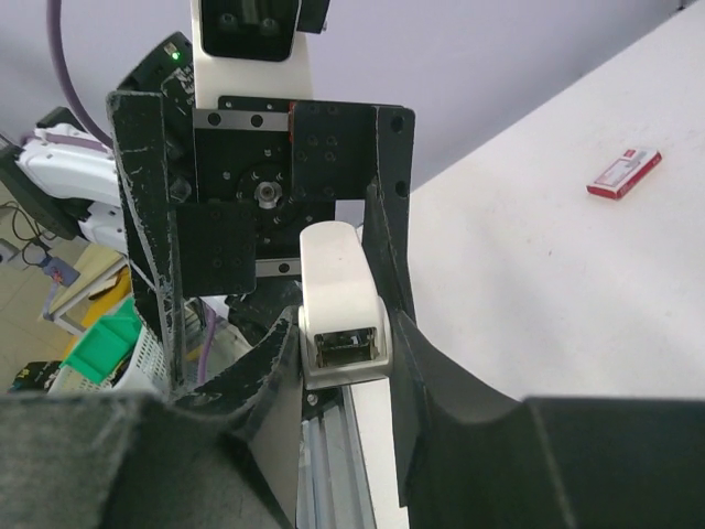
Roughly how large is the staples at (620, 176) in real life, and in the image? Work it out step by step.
Actual size ≈ 7.6 cm
Edges: (599, 196), (651, 148)
Apparent size = √((651 - 599)² + (196 - 148)²) = 71 px
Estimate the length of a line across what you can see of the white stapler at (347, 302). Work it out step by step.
Actual size ≈ 2.3 cm
Edges: (301, 308), (381, 298)
Apparent size = √((381 - 301)² + (308 - 298)²) = 81 px
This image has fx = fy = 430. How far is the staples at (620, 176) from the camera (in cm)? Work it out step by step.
Depth = focal length · actual size / apparent size = 430 · 7.6 / 71 = 46.0 cm
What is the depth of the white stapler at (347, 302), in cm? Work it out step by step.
Depth = focal length · actual size / apparent size = 430 · 2.3 / 81 = 12.2 cm
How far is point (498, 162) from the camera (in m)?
0.640
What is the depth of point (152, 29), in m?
0.610
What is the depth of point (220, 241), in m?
0.215
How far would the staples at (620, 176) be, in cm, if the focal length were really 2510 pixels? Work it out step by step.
Depth = focal length · actual size / apparent size = 2510 · 7.6 / 71 = 268.7 cm
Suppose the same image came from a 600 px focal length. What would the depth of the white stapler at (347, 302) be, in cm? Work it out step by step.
Depth = focal length · actual size / apparent size = 600 · 2.3 / 81 = 17.0 cm
